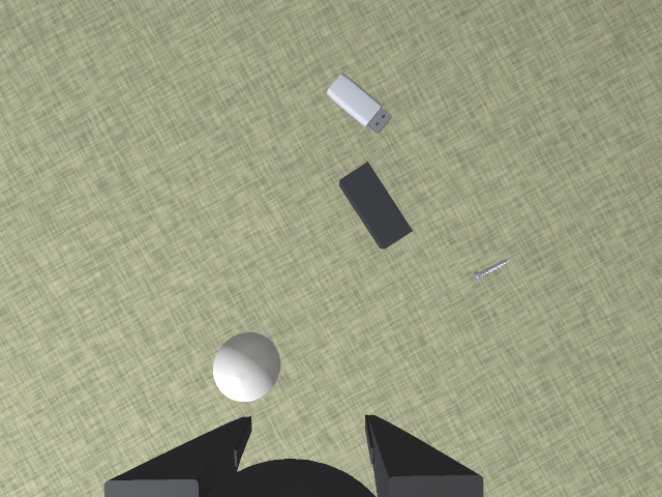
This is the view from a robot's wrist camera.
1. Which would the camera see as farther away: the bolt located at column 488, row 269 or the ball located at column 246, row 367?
The bolt
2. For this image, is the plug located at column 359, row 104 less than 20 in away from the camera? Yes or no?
Yes
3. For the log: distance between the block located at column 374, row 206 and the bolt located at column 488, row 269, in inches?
3.5 in
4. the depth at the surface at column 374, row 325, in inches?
8.7 in
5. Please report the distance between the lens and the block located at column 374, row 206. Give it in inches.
7.9 in
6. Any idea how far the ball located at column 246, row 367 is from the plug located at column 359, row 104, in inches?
6.8 in
